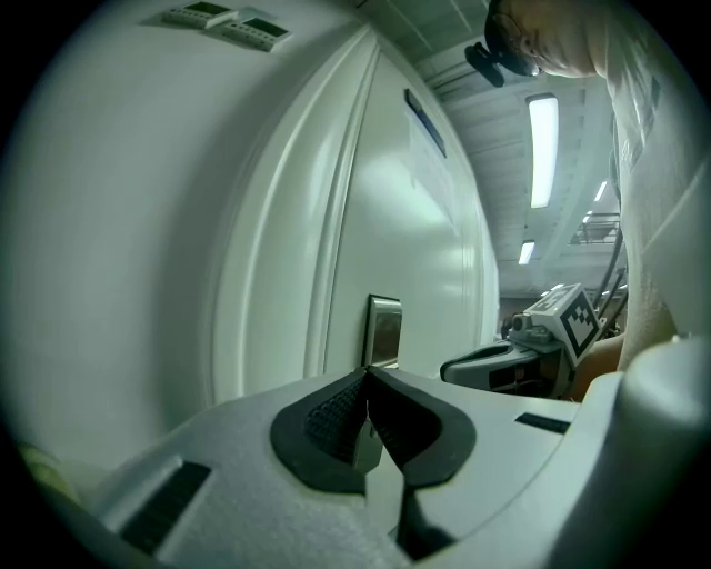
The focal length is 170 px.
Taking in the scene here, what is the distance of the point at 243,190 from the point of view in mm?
96

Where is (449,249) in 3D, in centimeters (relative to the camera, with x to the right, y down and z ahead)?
(27.3, -10.6, 47.1)

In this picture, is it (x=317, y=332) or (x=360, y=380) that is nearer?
(x=360, y=380)

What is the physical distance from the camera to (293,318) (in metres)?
0.136

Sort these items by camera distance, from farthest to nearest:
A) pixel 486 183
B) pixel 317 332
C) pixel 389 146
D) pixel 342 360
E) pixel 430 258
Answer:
1. pixel 486 183
2. pixel 430 258
3. pixel 389 146
4. pixel 342 360
5. pixel 317 332

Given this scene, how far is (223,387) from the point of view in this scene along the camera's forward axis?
8.1 cm

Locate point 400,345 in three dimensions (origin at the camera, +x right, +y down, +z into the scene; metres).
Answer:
(0.070, 0.105, 0.274)

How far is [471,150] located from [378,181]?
174.9cm

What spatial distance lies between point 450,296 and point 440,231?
19.2 cm

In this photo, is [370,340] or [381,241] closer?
[370,340]

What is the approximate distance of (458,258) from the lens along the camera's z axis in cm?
54.0

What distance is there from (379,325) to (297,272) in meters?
0.132

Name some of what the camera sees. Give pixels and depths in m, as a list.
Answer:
- plate (382,330): 0.225 m

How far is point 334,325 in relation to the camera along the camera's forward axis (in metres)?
0.183

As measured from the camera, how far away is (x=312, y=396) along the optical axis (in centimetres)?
6.6

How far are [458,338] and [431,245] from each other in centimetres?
38.4

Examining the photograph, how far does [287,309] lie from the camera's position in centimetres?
13.0

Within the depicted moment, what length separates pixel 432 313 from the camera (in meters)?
0.371
